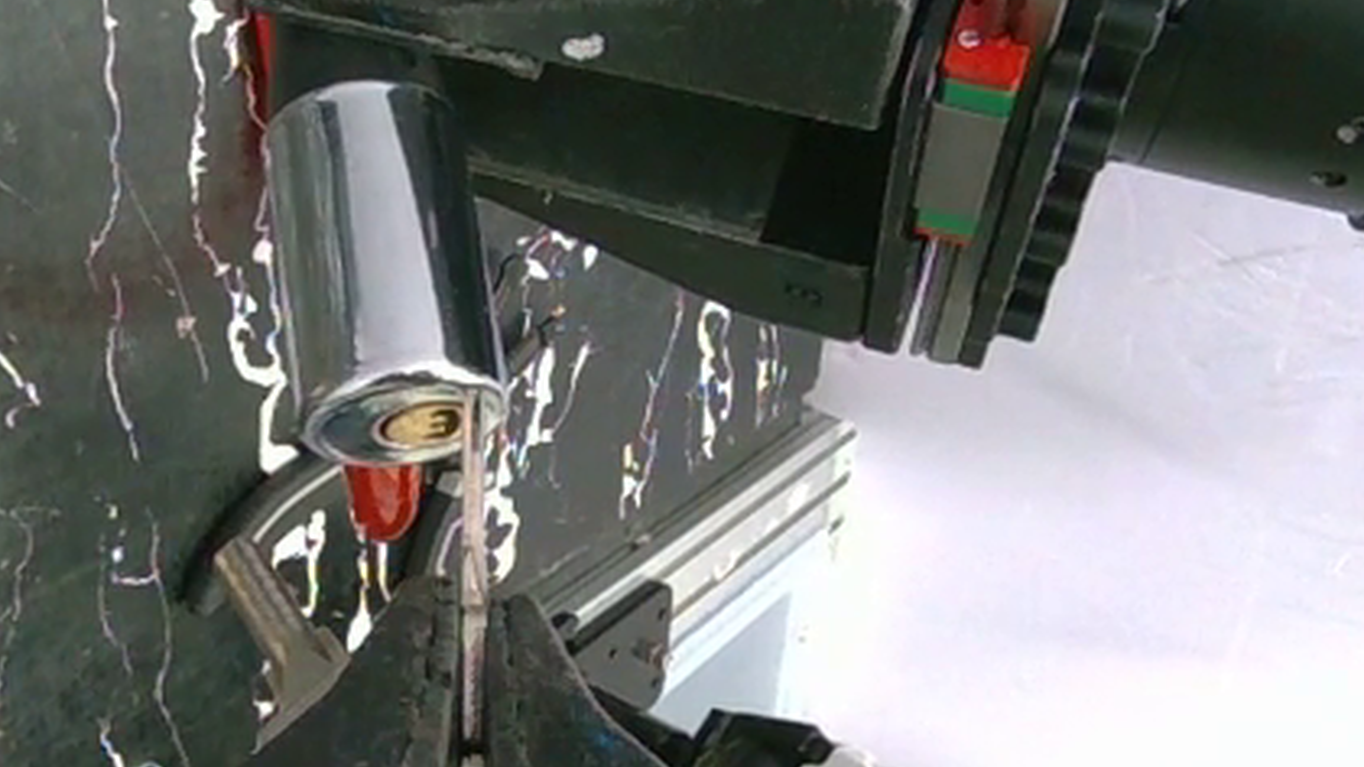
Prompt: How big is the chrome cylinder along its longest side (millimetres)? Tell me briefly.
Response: Best guess, 45 mm.

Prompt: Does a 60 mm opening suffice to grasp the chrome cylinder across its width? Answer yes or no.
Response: yes

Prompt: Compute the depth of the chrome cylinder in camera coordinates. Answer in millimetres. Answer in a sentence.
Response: The camera is 151 mm from the chrome cylinder.

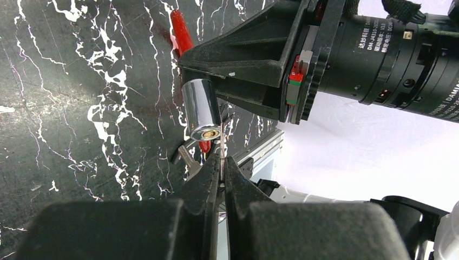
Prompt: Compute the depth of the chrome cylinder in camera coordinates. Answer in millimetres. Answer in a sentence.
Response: The camera is 166 mm from the chrome cylinder.

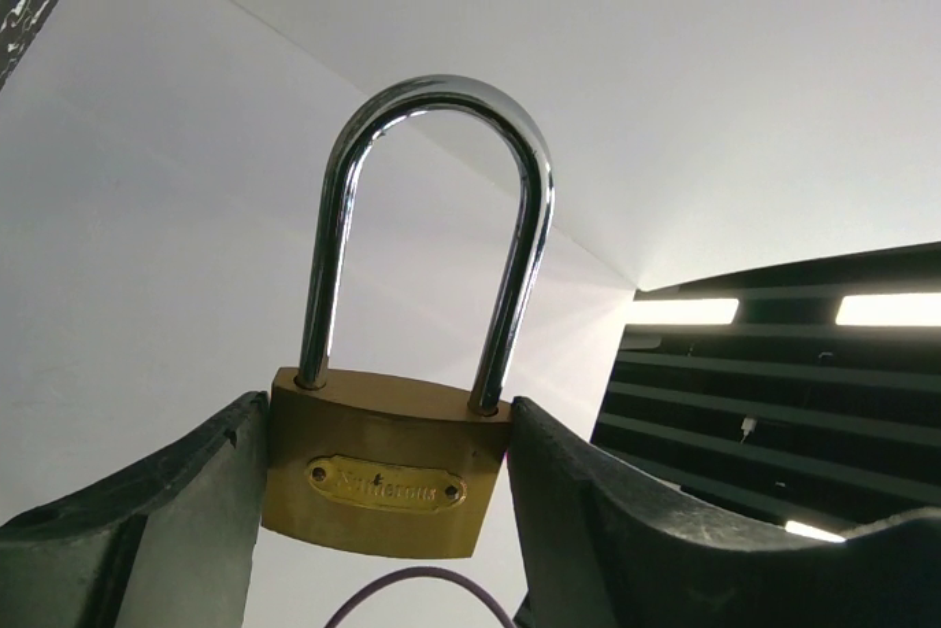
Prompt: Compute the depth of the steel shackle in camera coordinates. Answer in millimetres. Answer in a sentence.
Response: The camera is 112 mm from the steel shackle.

